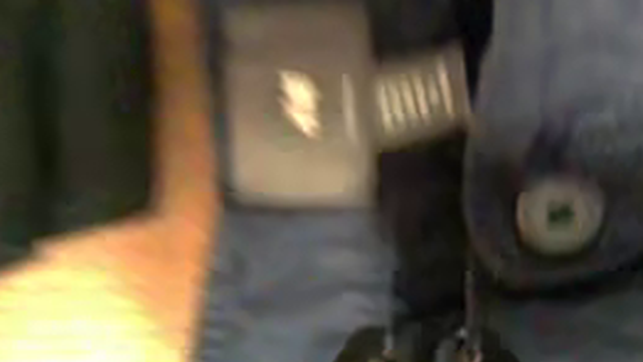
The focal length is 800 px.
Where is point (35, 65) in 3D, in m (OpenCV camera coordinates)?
(-0.053, -0.022, 0.155)

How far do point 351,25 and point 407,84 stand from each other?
17 mm

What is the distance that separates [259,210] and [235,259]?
0.01 meters

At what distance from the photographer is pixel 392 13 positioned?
0.16 m

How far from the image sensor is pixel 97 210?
0.16 m

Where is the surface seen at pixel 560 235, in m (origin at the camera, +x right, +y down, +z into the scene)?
(0.050, 0.011, 0.164)

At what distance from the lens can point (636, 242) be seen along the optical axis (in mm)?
165

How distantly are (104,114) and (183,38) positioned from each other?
0.075 feet

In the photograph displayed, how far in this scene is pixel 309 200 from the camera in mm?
168

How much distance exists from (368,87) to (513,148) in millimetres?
33

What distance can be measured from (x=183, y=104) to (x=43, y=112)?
0.091ft

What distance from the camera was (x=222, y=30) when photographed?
0.17 metres

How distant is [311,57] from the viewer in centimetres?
16.4

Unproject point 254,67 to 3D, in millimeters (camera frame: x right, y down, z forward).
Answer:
(-13, -23, 166)

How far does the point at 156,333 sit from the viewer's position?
17.3 centimetres

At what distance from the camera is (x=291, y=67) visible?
165 millimetres

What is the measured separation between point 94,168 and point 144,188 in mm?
11

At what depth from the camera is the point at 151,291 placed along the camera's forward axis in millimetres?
173
